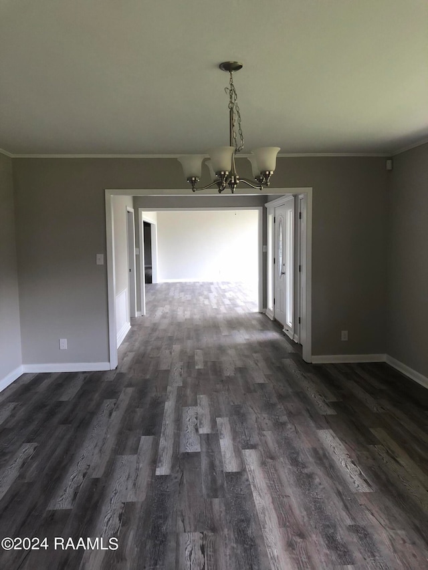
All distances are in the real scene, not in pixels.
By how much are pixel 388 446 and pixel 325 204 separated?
275cm

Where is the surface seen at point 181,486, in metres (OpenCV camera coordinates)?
(-0.20, 1.23, 2.54)

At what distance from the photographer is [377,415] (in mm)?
3455

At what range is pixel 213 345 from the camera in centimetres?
580

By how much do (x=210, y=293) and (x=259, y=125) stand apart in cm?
754

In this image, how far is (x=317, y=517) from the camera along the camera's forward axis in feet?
7.33

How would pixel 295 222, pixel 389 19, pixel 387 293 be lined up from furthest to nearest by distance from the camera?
pixel 295 222 → pixel 387 293 → pixel 389 19

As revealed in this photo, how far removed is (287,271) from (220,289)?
17.1ft

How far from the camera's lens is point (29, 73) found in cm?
229

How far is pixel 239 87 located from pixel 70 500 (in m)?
2.66

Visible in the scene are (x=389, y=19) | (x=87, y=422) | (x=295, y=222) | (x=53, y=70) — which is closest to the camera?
(x=389, y=19)

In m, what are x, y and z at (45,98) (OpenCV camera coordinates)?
(-1.10, -1.21, 2.69)

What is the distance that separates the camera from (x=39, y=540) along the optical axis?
210 centimetres

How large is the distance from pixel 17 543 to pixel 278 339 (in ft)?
14.5

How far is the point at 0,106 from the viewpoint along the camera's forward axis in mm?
2818

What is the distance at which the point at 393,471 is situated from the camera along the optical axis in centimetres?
264

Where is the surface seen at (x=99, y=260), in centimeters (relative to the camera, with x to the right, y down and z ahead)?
(-129, -27, 470)

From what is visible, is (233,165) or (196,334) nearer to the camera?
(233,165)

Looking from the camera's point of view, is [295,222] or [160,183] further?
[295,222]

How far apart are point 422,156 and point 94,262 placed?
360 cm

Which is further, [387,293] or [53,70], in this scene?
[387,293]

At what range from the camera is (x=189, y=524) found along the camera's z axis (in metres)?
2.20

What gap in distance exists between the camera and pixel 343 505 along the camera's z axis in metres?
2.32
